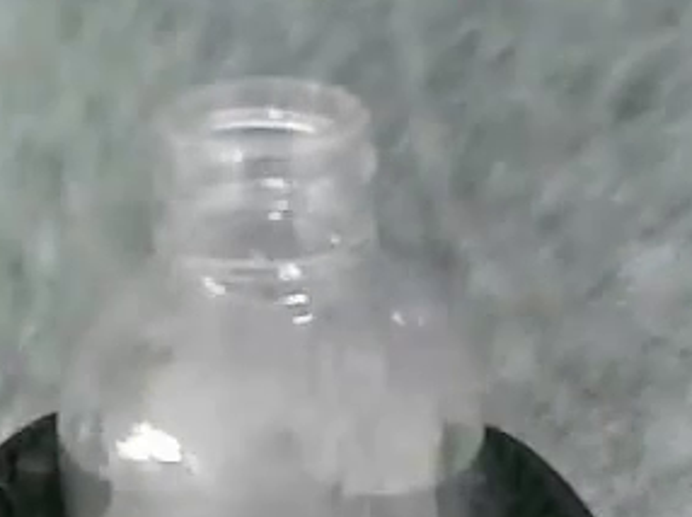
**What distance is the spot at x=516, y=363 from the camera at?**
14.2 cm or so.

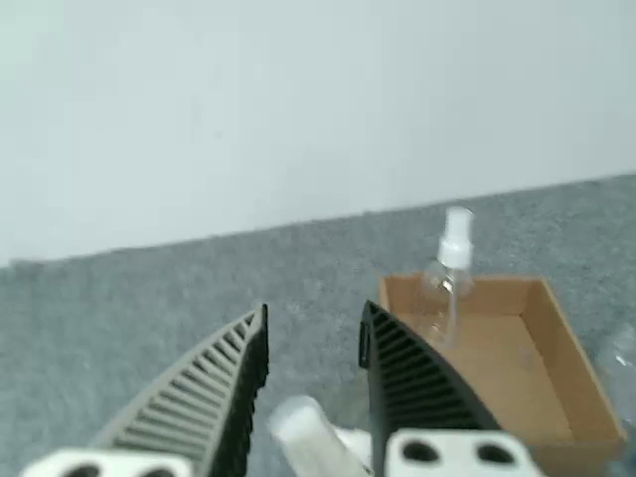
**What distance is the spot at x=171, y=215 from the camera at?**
49.2 cm or so.

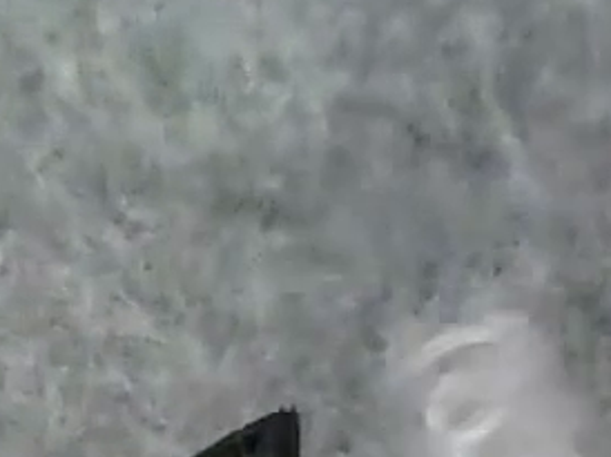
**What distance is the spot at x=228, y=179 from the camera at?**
12.6 cm or so.

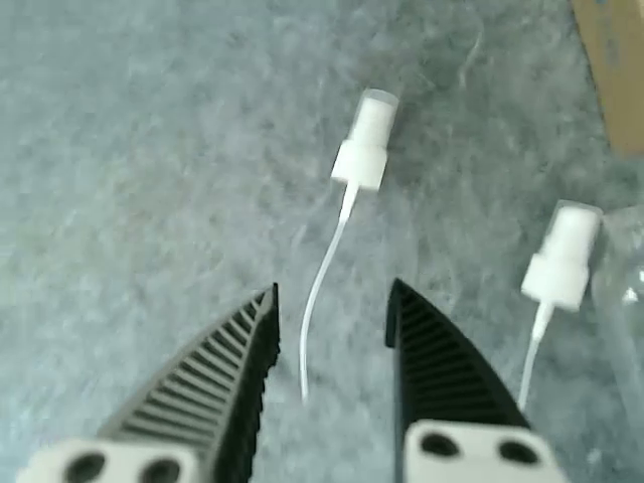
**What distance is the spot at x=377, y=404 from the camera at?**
22.0 cm or so.

